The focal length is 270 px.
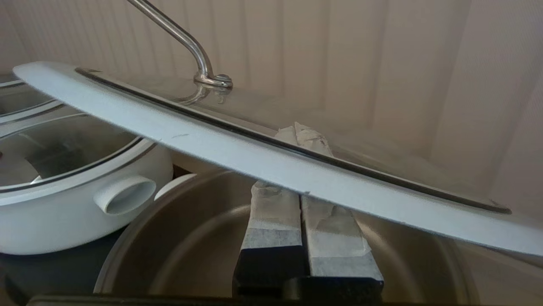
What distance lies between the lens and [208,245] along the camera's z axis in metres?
0.349

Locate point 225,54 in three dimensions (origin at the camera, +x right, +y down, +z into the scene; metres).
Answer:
(-0.091, -0.188, 0.514)

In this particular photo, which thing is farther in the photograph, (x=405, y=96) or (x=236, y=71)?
(x=236, y=71)

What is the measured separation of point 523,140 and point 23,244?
0.651 meters

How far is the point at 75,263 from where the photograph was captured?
0.393 metres

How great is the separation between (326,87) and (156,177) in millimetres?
319

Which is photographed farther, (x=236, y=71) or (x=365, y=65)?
(x=236, y=71)

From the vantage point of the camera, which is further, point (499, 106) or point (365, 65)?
point (365, 65)

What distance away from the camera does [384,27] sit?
1.075ft

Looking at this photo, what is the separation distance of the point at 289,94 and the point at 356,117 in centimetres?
12.0

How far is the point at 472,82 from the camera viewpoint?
0.296m

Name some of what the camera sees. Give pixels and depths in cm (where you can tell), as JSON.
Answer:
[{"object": "lid", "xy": [255, 144]}, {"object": "pot", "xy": [191, 238], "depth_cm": 34.6}]

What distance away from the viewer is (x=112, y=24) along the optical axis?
703 millimetres

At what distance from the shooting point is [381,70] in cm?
35.1

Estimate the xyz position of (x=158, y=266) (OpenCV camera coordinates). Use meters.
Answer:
(-0.131, 0.127, 0.308)

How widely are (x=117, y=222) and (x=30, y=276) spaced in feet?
0.403

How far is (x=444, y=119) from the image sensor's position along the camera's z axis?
32.7 cm

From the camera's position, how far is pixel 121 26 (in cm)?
68.5
